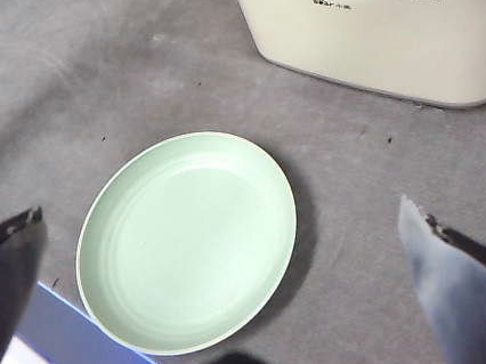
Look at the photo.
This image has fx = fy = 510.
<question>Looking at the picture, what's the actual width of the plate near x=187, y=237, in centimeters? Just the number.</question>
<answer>19.4</answer>
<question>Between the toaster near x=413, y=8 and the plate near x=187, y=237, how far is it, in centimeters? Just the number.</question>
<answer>26.2</answer>
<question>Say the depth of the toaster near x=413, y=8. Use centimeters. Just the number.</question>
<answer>36.4</answer>
